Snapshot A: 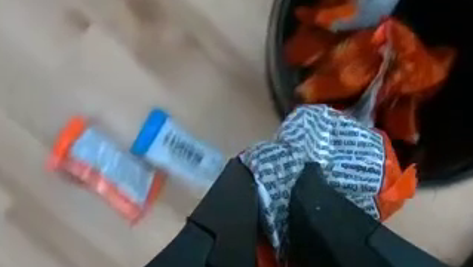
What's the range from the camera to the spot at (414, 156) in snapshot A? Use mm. 308 mm
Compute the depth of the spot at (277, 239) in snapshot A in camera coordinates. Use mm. 94 mm
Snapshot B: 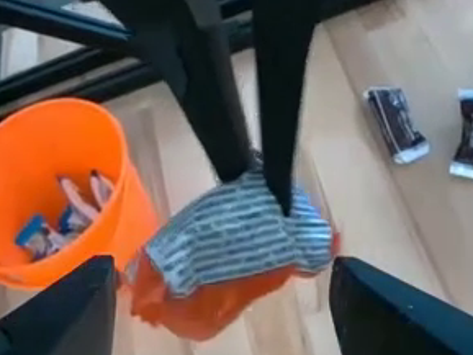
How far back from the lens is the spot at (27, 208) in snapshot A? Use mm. 348 mm
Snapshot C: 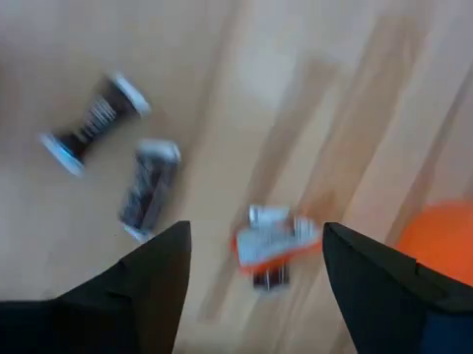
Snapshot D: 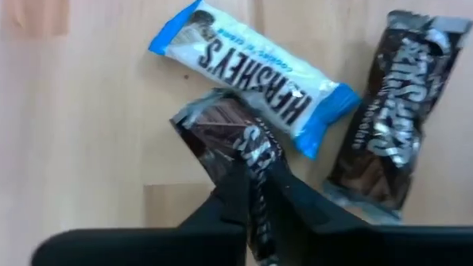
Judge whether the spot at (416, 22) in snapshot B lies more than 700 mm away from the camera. no
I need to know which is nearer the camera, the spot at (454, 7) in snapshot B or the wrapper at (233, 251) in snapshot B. the wrapper at (233, 251) in snapshot B
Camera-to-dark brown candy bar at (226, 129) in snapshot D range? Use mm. 100 mm
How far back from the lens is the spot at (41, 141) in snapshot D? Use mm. 111 mm
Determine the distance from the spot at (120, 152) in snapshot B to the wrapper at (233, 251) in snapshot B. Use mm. 303 mm
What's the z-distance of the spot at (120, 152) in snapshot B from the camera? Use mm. 409 mm
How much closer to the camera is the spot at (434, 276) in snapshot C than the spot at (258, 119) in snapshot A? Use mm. 285 mm
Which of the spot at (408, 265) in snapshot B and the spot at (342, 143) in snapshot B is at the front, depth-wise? the spot at (408, 265) in snapshot B
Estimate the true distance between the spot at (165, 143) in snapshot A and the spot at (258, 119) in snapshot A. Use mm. 70 mm
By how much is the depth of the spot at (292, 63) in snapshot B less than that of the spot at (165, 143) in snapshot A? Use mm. 216 mm
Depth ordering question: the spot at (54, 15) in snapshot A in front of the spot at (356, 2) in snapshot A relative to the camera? no
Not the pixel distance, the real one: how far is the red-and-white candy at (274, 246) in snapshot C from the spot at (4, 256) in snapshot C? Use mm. 212 mm
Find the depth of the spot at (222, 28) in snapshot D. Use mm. 97 mm
